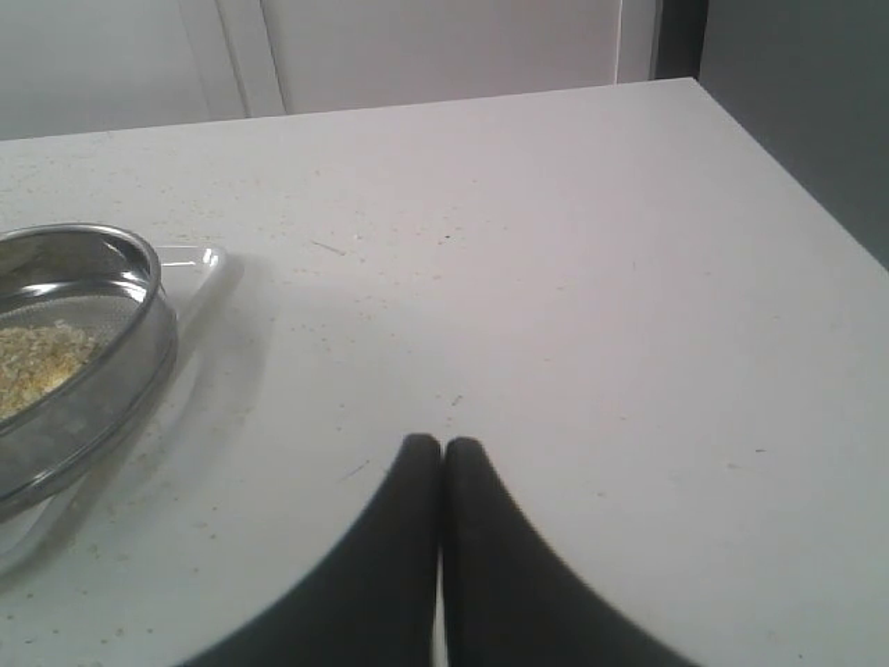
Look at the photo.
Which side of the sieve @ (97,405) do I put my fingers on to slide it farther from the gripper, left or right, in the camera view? right
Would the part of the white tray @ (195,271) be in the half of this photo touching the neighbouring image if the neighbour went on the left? yes
